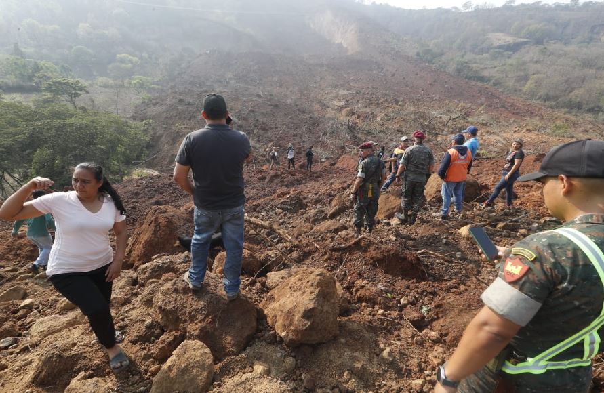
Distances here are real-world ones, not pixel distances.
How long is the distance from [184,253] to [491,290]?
315cm

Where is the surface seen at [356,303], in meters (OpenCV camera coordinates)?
(0.53, 1.04, 2.78)

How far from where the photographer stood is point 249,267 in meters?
3.23

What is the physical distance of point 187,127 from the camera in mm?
18844

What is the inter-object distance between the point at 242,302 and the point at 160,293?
71 cm

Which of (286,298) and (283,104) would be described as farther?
(283,104)

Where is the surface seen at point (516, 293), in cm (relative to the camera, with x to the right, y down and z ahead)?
(71, 32, 94)

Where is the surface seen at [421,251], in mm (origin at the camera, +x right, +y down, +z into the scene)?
(1489, 690, 3566)

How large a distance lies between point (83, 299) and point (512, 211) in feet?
19.9

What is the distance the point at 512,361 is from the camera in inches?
43.8

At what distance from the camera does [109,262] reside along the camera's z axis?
221 centimetres

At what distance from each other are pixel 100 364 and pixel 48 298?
5.31ft

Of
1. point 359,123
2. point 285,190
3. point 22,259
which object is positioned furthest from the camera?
point 359,123

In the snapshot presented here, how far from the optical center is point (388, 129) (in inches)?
662

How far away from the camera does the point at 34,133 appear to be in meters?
11.6

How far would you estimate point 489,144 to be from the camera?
13.3 m

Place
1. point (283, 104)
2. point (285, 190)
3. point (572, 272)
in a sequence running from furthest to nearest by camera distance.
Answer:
point (283, 104)
point (285, 190)
point (572, 272)

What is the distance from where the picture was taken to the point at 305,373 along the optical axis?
1957 mm

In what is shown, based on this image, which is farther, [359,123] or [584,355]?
[359,123]

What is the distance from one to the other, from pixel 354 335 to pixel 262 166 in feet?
41.9

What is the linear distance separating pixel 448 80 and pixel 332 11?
4773 cm

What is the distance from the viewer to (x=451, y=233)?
4.19 meters

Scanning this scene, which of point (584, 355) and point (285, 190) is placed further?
point (285, 190)
